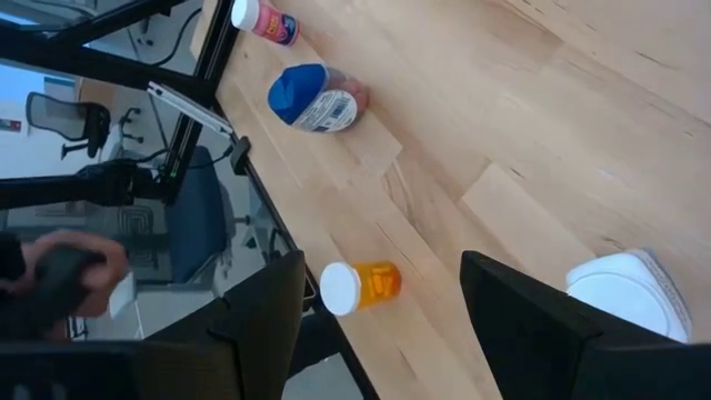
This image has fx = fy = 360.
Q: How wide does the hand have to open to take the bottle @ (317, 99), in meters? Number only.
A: 0.090
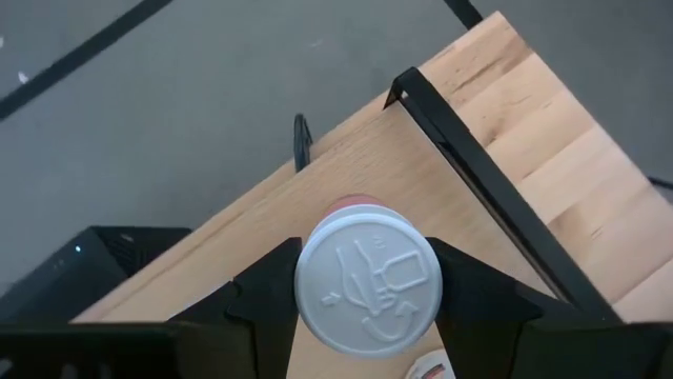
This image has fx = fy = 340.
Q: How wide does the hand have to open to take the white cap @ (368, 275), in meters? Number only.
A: 0.039
